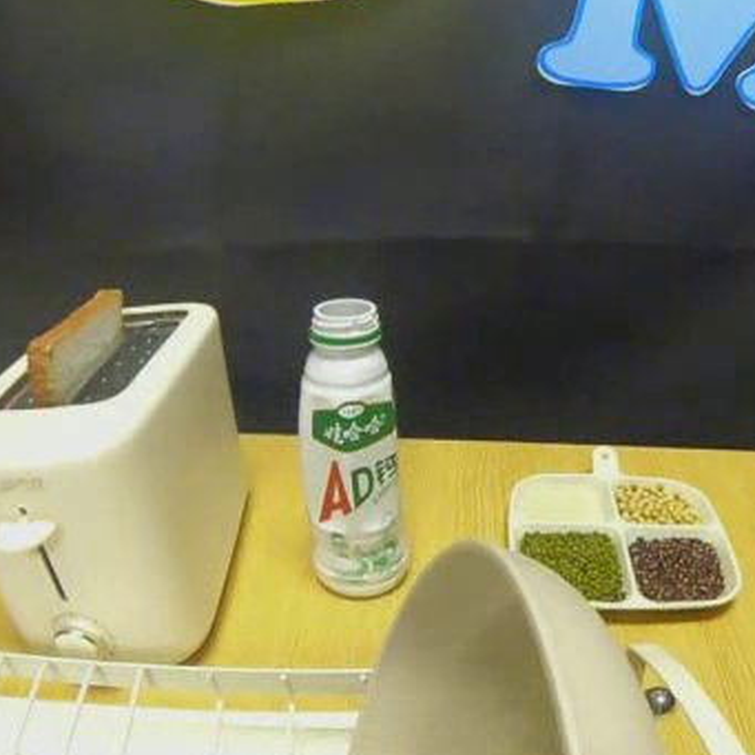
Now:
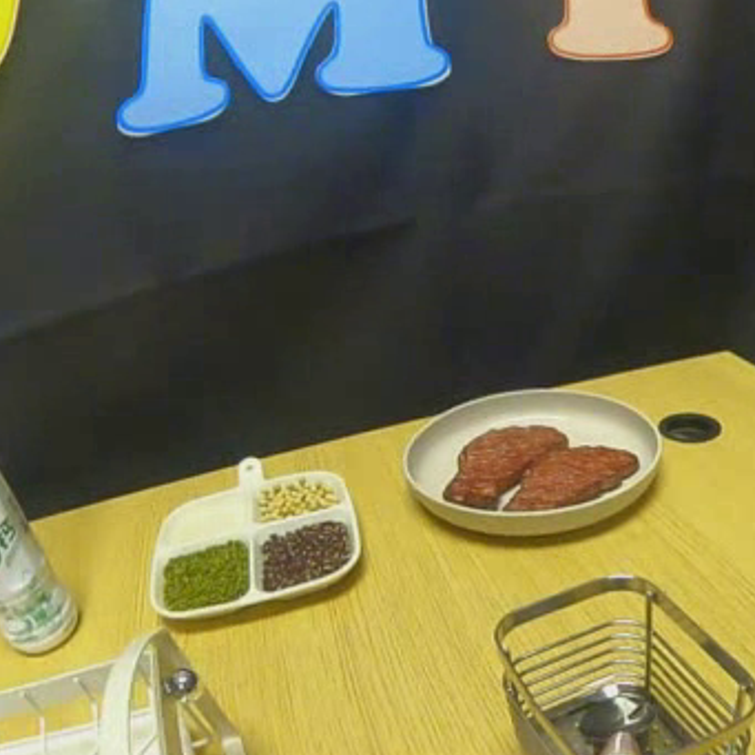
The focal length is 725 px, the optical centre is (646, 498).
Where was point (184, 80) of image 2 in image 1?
[615, 42]
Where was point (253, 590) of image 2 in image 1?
[633, 593]
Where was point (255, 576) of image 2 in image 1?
[631, 579]
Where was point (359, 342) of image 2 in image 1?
[696, 355]
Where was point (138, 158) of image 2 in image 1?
[544, 103]
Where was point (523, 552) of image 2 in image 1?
out of view
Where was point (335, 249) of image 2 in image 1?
[706, 260]
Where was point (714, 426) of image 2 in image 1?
out of view
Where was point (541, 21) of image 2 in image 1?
out of view
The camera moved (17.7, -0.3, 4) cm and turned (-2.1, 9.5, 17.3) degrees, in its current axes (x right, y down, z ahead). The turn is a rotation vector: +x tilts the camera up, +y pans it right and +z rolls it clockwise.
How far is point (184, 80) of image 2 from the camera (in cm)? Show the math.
In image 1: (615, 42)
Lens distortion: too large to triangulate
Depth by eye ≈ 47.9 cm
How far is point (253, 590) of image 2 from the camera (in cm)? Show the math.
In image 1: (633, 593)
Lens distortion: too large to triangulate
Depth by eye ≈ 39.4 cm
